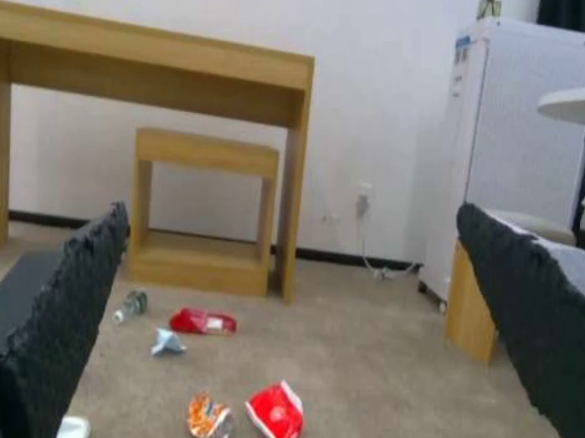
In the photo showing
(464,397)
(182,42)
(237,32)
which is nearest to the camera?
(464,397)

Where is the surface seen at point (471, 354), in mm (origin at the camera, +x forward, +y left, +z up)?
(1518, -648, -372)

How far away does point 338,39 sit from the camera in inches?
84.45

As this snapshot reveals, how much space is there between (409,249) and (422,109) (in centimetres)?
59.1

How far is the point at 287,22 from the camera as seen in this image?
6.851ft

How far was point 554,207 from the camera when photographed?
1.84m

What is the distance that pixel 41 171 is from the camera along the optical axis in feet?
6.41

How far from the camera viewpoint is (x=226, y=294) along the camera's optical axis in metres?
1.60

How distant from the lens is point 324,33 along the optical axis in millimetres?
2129

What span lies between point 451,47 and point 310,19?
30.94 inches

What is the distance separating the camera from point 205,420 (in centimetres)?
85.8

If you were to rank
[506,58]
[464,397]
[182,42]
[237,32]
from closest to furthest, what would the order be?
[464,397] → [182,42] → [506,58] → [237,32]

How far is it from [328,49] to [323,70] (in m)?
0.08

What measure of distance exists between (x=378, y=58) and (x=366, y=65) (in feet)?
0.25

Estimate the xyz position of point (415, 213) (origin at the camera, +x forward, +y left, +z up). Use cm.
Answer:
(234.3, -68.9, 2.5)

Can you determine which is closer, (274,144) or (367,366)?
(367,366)

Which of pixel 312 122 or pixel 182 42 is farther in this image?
pixel 312 122

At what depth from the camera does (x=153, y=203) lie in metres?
2.07

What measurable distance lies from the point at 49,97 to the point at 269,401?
1712mm

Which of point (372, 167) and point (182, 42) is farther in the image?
point (372, 167)

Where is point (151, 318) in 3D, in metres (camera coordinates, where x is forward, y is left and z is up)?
(1.303, 0.469, -0.248)

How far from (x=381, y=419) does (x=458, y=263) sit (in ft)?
2.30

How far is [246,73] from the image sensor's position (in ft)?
5.00
